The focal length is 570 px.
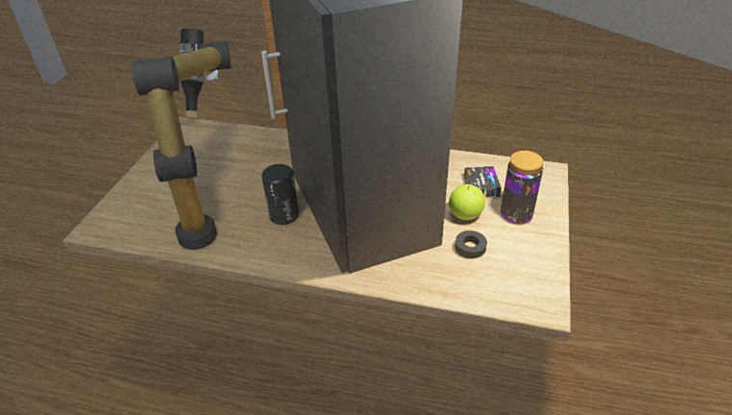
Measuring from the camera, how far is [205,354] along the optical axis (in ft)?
6.962

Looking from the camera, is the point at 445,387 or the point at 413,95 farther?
the point at 445,387

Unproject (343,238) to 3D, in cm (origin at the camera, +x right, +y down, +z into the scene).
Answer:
(-4.1, 5.8, 106.7)

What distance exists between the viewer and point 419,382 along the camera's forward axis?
2007 mm

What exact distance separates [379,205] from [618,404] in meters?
1.382

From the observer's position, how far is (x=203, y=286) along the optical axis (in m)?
2.380

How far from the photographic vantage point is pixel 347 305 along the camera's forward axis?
2.280 metres

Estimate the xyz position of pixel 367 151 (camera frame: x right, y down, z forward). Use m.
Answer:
(0.003, -0.094, 0.955)

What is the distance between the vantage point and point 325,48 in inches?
32.27

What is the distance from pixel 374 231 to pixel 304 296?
131.2 cm

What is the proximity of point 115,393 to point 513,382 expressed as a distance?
140.0 cm

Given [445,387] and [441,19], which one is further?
[445,387]

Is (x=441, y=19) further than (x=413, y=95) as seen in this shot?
No

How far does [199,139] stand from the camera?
1504 mm

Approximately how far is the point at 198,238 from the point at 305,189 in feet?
0.828

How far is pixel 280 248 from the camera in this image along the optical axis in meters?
1.185

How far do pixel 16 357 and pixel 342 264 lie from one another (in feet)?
5.528

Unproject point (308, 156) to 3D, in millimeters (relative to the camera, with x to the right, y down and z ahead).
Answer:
(-114, -102, 1133)

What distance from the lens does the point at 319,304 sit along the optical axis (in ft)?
7.520

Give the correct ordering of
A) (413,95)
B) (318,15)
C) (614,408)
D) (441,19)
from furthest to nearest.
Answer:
(614,408), (413,95), (441,19), (318,15)

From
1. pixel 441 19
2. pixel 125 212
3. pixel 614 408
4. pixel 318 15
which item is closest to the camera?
pixel 318 15

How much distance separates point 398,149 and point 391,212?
14.0cm

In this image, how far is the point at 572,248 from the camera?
249.1 cm
